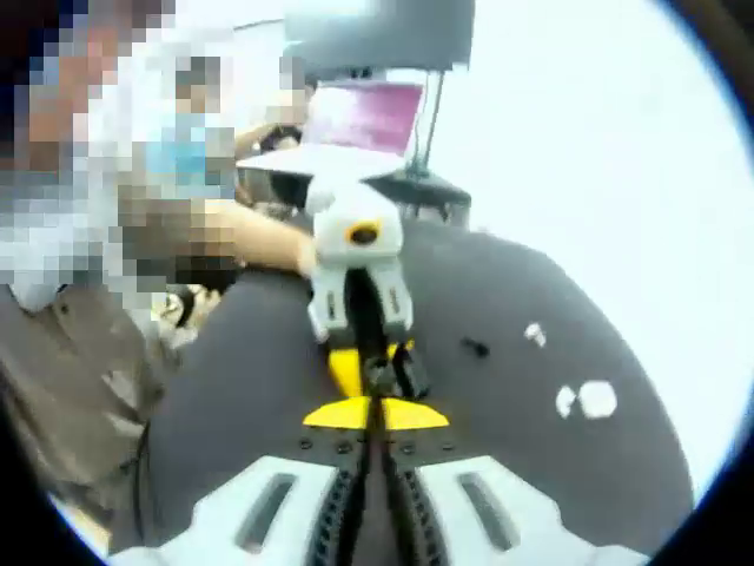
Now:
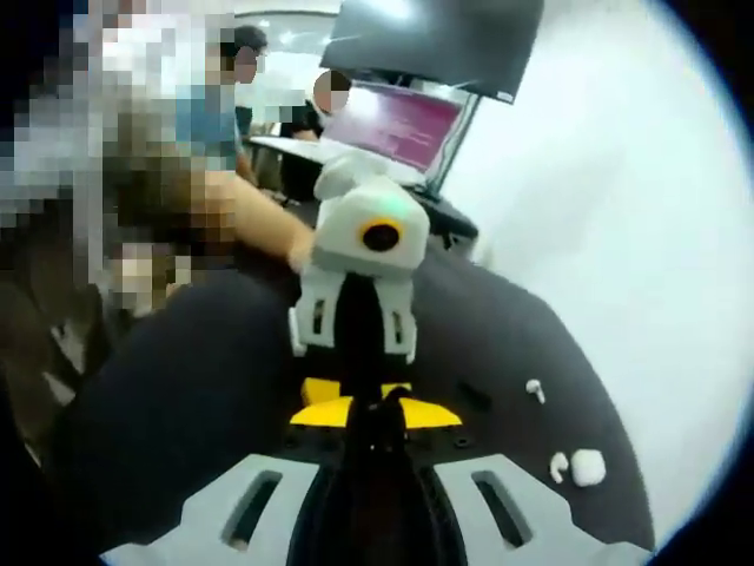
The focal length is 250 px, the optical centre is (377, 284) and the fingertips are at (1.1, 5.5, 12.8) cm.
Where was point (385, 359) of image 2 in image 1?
[387, 327]
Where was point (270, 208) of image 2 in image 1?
[269, 227]
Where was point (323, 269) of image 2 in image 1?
[327, 269]
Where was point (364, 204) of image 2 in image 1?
[345, 213]
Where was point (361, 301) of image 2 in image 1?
[362, 286]
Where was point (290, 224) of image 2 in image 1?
[291, 238]
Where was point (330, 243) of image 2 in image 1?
[327, 249]
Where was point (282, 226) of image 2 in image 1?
[284, 242]
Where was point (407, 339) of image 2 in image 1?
[403, 308]
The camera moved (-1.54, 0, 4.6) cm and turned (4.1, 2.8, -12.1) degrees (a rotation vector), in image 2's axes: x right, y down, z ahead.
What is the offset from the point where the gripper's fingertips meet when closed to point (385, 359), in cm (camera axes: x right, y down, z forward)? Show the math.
In image 1: (387, 327)
Lens distortion: small
With the camera's turn undone = (387, 327) rotated by (-4.1, -2.8, 12.1) degrees = (364, 345)
Parallax in x = 364 - 385 = -21 px
Pixels from centre = 364 - 377 = -13 px
Depth = (focal length × move right - pixels from centre × move ahead) / parallax = (250 × (-1.54) - (-13) × 4.6) / (-21) = (-385 - (-59.8)) / (-21) = -325.2 / (-21) = 15.5 cm
Right of the camera ≈ 0.5 cm
Down from the camera ≈ 4.8 cm
From the fingertips = (right, down, depth) - fingertips = (0.5, 4.8, 15.5) - (1.1, 5.5, 12.8) = (-0.6, -0.7, 2.7) cm
If I closed now, would that point be between the fingertips? no
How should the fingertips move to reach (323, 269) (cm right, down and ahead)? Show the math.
In image 1: (327, 269)
Lens distortion: small
With the camera's turn undone = (327, 269) rotated by (-4.1, -2.8, 12.1) degrees = (317, 275)
Parallax in x = 317 - 323 = -6 px, too small to triangulate
Estimated depth ≈ 17.5 cm
Right of the camera = (x - centre x) × depth / focal length = (323 - 377) × 17.5 / 250 = -3.8 cm
Down from the camera = (y - centre y) × depth / focal length = (269 - 284) × 17.5 / 250 = -1.1 cm
From the fingertips = (right, down, depth) - fingertips = (-3.8, -1.1, 17.5) - (1.1, 5.5, 12.8) = (-4.9, -6.6, 4.7) cm
If I closed now, would that point be between the fingertips? no
